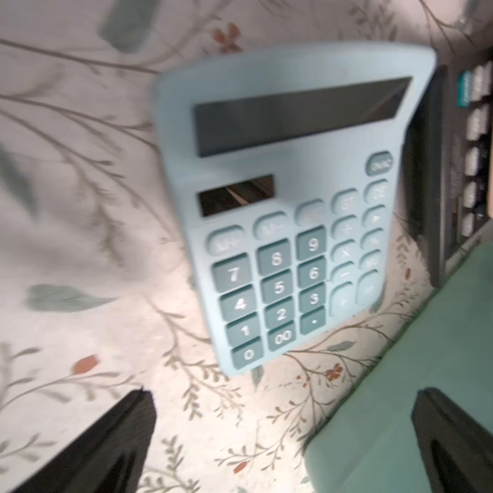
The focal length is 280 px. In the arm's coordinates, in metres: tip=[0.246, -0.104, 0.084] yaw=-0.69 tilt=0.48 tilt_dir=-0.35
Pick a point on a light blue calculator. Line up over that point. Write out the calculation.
Light blue calculator: at (282, 125)
Spot straight below the gripper: (234, 323)
Gap right in the image: about 0.017 m
Gap up in the image: about 0.085 m
Image right, in the arm's axes = (cos(yaw), sin(yaw)) = (cos(-0.69), sin(-0.69)) = (0.771, -0.637)
Image up, in the arm's axes = (-sin(yaw), cos(yaw)) = (0.637, 0.771)
Move = gap right * image right + gap up * image up = 0.017 * (0.771, -0.637) + 0.085 * (0.637, 0.771) = (0.067, 0.055) m
Target = tip + move = (0.246, -0.104) + (0.067, 0.055) = (0.313, -0.049) m
Distance to move = sqrt(0.067^2 + 0.055^2) = 0.087 m
Lined up before moving (within 0.02 m)? 0.087 >= 0.02, so no
